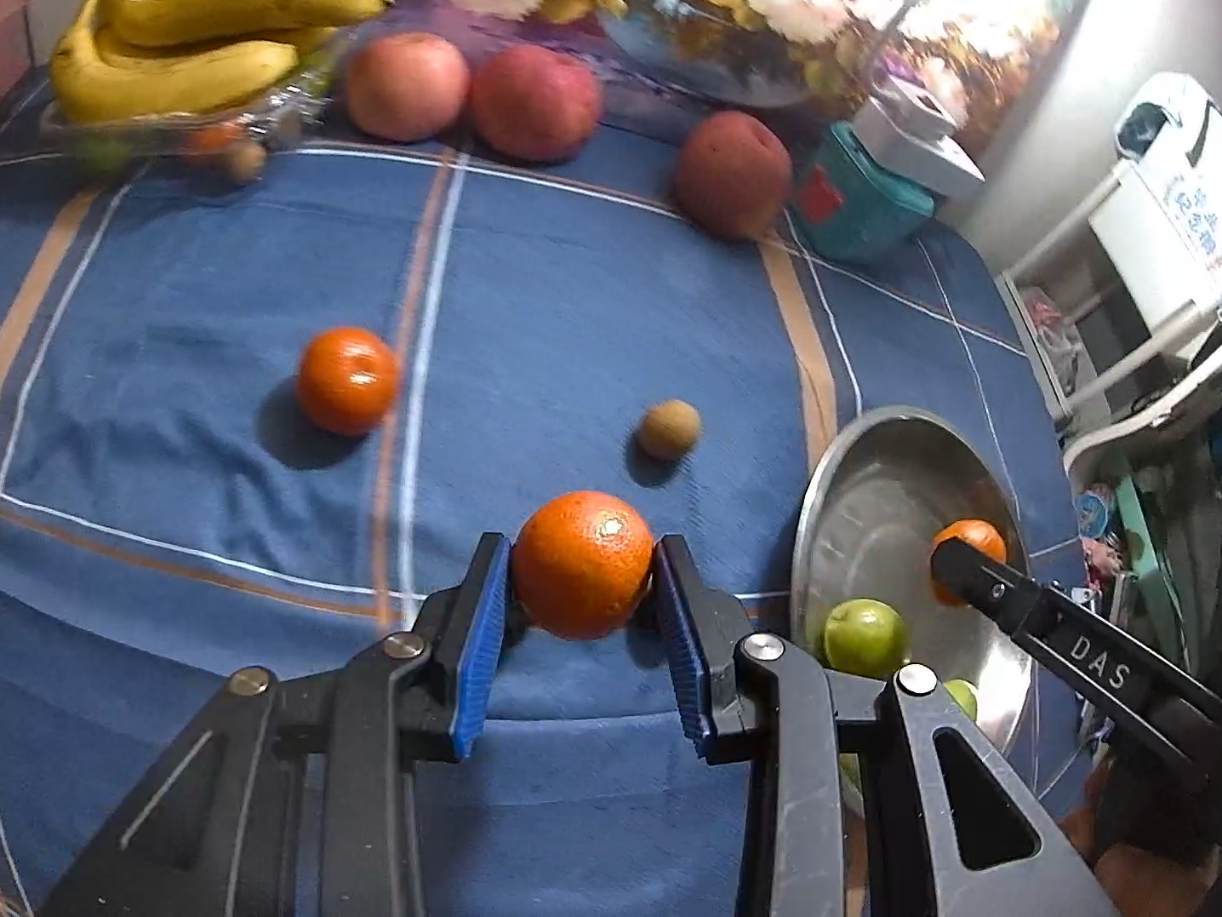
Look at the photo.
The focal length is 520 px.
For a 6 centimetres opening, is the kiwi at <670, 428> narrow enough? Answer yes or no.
Yes

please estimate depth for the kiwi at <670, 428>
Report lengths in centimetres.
Roughly 20.8 centimetres.

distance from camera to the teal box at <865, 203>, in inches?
11.6 inches.

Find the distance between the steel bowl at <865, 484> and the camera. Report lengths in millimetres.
Estimated at 254 millimetres.

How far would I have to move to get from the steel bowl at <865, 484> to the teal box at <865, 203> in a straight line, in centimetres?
Best guess: 18.8 centimetres.

